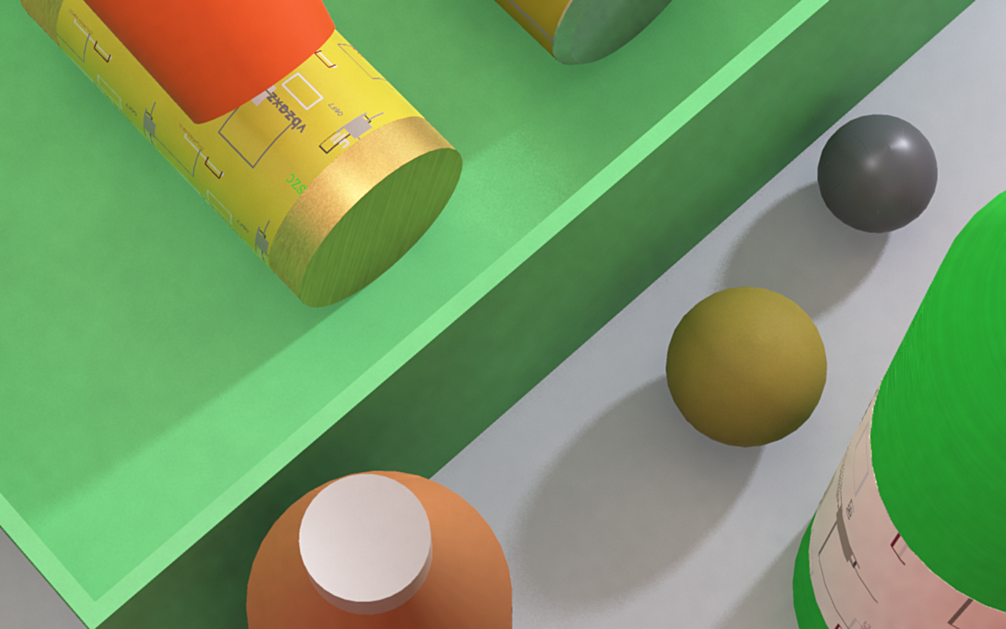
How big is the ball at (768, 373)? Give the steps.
Actual span ≈ 5.0 cm
Endpoints: (671, 341), (822, 392)
Apparent span = √((822 - 671)² + (392 - 341)²) = 159 px
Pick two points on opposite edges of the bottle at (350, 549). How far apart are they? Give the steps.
Actual span ≈ 6.2 cm
Endpoints: (258, 549), (501, 549)
Apparent span = 501 - 258 = 243 px
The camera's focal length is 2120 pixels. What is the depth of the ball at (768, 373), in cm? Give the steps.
Distance from the camera = focal length × actual span / apparent span = 2120 × 5.0 / 159 = 66.7 cm
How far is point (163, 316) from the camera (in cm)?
71.2
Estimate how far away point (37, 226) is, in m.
0.724
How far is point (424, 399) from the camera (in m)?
0.622
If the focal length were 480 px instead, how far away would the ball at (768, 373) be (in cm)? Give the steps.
Distance from the camera = focal length × actual span / apparent span = 480 × 5.0 / 159 = 15.1 cm
